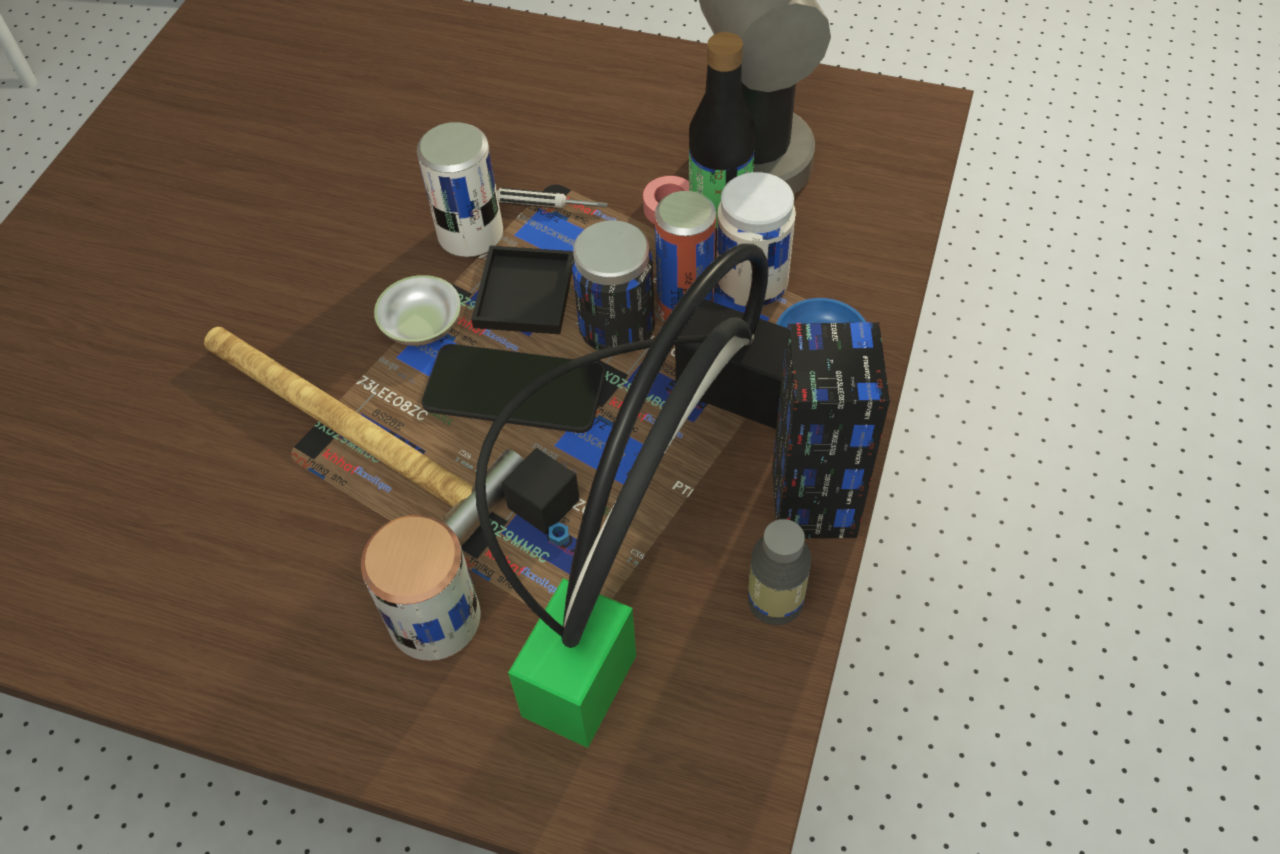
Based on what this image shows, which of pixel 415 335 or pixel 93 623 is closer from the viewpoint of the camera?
pixel 93 623

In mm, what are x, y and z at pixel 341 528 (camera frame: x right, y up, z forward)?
(-255, -87, 1030)

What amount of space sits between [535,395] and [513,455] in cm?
7.9

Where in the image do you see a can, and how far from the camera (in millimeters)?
(460, 188), 1119 millimeters

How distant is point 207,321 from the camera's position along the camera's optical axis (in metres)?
1.164

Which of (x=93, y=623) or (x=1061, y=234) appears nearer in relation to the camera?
(x=93, y=623)

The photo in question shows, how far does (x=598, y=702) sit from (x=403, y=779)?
0.160 metres

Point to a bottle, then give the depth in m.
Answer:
(779, 573), 0.902 m

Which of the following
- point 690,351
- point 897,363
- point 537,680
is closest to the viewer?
point 537,680

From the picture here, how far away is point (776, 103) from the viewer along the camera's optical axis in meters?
1.151

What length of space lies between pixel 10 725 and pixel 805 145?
1.290 meters

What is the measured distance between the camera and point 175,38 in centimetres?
140.9

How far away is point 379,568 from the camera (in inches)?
34.74

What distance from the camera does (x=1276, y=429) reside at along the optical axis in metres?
1.826

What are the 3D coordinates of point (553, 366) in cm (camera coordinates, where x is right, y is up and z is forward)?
(-8.0, 5.6, 111.0)

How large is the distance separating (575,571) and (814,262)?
48.3cm

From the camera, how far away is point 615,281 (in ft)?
3.408

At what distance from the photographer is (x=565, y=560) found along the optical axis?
1005 millimetres

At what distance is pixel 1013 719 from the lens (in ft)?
5.200
